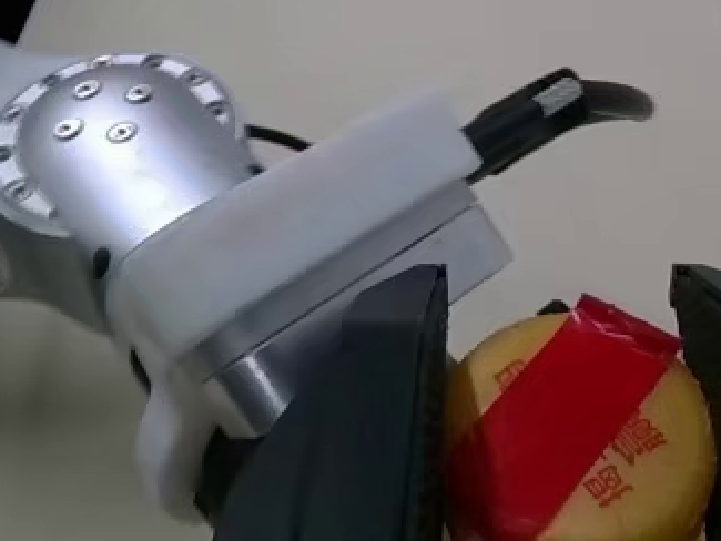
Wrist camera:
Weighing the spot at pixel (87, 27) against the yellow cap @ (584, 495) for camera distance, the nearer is the yellow cap @ (584, 495).
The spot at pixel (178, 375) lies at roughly 13.3 cm from the camera.
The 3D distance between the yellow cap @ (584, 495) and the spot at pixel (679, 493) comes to 0.9 cm.
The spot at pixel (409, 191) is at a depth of 13.1 cm.
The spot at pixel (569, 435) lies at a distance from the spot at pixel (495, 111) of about 7.5 cm.
